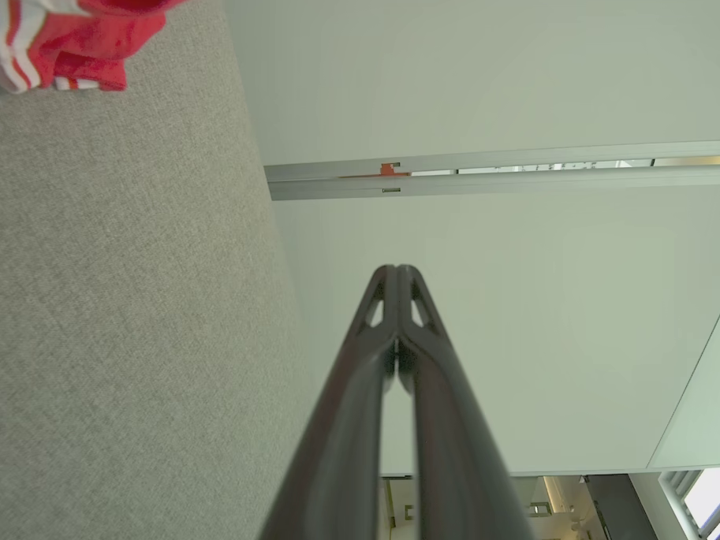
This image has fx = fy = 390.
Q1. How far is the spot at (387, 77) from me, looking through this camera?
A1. 0.626m

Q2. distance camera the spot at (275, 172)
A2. 0.739m

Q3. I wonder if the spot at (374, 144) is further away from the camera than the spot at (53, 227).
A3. Yes

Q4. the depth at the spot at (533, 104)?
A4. 0.619m

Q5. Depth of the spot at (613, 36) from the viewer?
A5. 0.548m

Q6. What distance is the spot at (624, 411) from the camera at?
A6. 0.985m

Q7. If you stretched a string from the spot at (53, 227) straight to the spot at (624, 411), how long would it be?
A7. 1.243m

